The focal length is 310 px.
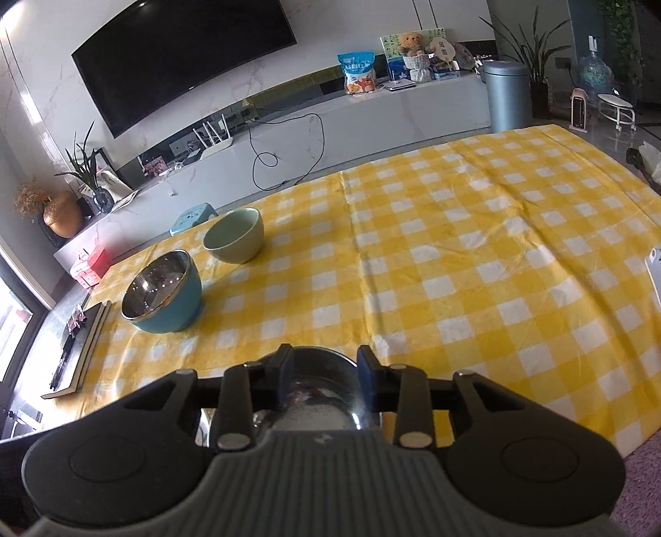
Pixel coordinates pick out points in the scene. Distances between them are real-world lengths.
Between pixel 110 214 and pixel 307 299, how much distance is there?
6.008 feet

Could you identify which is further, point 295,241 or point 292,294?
point 295,241

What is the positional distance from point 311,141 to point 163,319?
1.30 meters

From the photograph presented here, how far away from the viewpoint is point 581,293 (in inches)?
8.93

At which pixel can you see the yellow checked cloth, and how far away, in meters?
(455, 256), 0.323 meters

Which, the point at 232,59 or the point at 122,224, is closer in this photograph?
the point at 232,59

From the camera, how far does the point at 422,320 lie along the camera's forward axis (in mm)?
282

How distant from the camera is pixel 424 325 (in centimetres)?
27.7

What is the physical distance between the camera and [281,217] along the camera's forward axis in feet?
1.65

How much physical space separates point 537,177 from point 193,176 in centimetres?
155.5

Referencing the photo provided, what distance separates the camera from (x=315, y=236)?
0.43 m

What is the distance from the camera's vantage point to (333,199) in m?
0.49

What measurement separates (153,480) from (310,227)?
1.403ft

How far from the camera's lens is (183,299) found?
1.153ft

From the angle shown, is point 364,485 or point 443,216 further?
point 443,216

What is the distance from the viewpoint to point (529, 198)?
1.133 feet

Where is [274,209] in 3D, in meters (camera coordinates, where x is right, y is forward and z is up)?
(-0.089, 0.532, 0.122)

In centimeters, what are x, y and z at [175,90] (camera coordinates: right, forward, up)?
(-78.7, 127.1, 98.6)

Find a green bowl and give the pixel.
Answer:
[234, 241]
